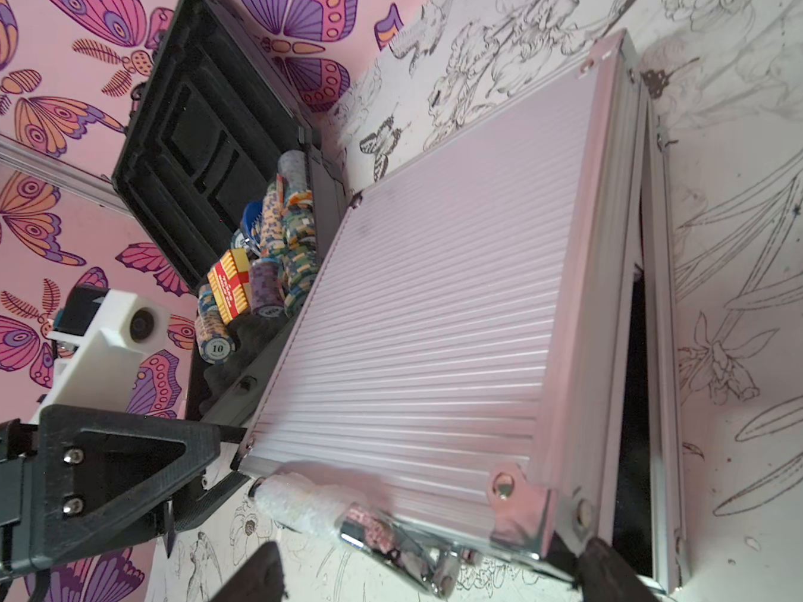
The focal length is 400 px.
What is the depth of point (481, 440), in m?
0.129
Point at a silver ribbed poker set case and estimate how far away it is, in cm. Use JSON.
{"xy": [444, 394], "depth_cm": 15.1}
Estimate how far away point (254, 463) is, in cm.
22.9
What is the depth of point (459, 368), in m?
0.152
